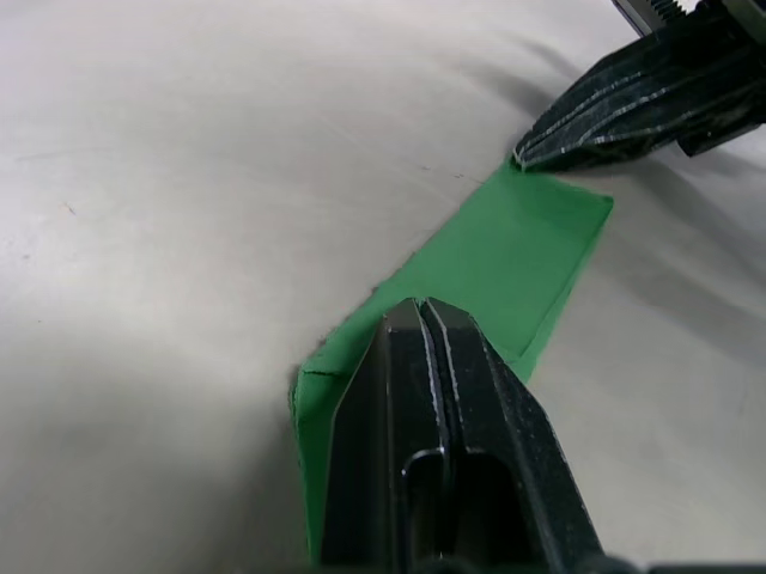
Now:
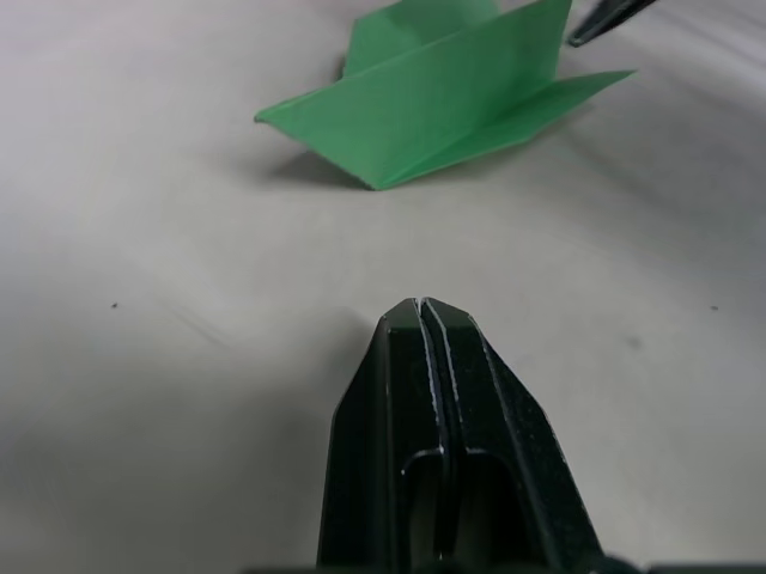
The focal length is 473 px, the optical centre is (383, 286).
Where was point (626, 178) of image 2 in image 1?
[634, 279]
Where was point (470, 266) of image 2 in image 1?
hidden
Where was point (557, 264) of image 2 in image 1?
[573, 447]
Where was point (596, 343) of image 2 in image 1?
out of view
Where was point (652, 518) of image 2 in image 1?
out of view
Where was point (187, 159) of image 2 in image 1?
out of view
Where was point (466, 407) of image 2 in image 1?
on the gripper
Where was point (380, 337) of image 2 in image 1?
on the gripper
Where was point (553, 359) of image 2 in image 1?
out of view
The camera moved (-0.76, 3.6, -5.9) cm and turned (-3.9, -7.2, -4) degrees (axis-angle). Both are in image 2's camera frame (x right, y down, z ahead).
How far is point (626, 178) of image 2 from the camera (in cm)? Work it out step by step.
Same point in image 1: (634, 279)
Lens distortion: small
Corrected for the turn = (634, 279) rotated by (3.9, 7.2, 4) degrees = (718, 266)
Parallax in x = 718 - 626 = 92 px
Pixels from centre = 718 - 383 = 335 px
Depth = (focal length * move right - pixels from centre * move ahead) / parallax = (473 * (-0.76) - 335 * (-5.9)) / 92 = (-359.48 - (-1976.5)) / 92 = 1617.02 / 92 = 17.6 cm
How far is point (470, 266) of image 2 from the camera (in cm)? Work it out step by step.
Same point in image 1: hidden, so can't triangulate
Depth by eye ~ 14.5 cm
